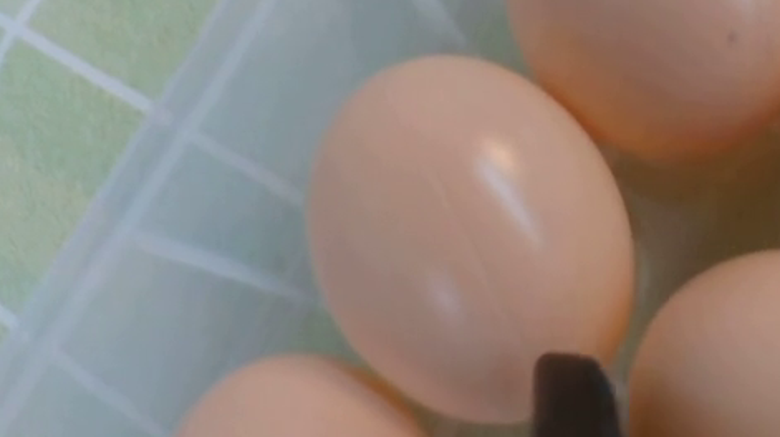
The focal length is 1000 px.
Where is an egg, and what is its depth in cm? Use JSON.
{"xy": [471, 234], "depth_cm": 11.6}
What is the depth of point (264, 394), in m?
0.128
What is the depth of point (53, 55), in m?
0.198
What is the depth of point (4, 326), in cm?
19.0
